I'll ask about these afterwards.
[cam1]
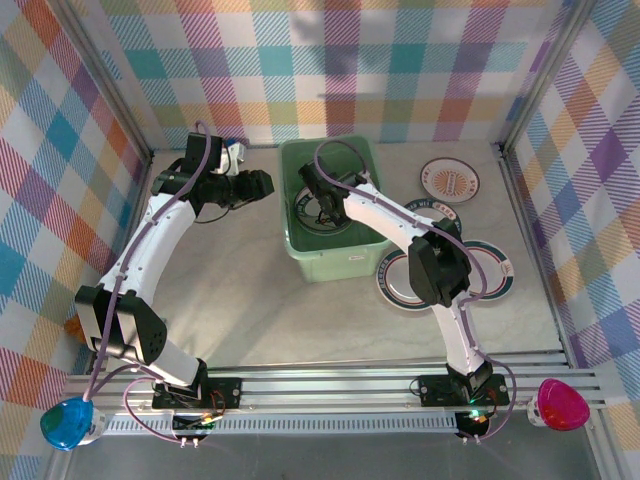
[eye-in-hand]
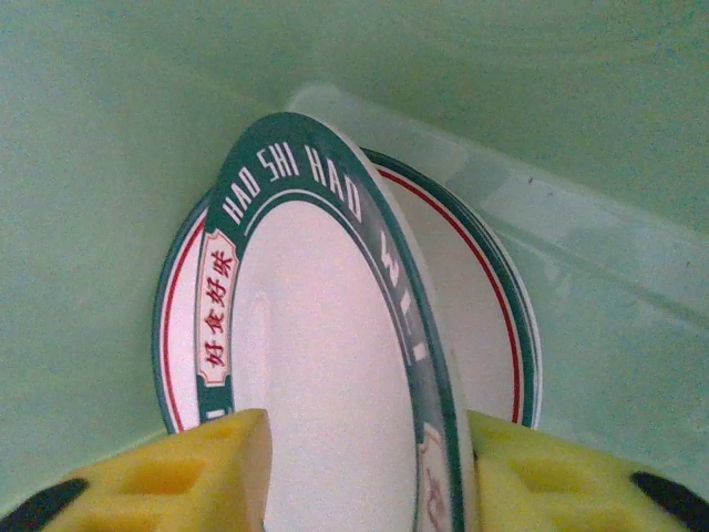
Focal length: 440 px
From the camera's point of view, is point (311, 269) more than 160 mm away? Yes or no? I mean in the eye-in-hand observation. No.
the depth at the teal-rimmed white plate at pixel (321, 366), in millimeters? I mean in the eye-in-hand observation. The camera sees the teal-rimmed white plate at pixel (321, 366) at a depth of 113 mm.
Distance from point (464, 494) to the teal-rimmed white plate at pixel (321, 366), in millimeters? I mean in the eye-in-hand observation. Between the teal-rimmed white plate at pixel (321, 366) and point (464, 494), the distance is 55 mm.
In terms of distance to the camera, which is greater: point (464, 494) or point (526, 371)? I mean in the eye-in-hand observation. Out of point (464, 494) and point (526, 371), the one further from the camera is point (526, 371).
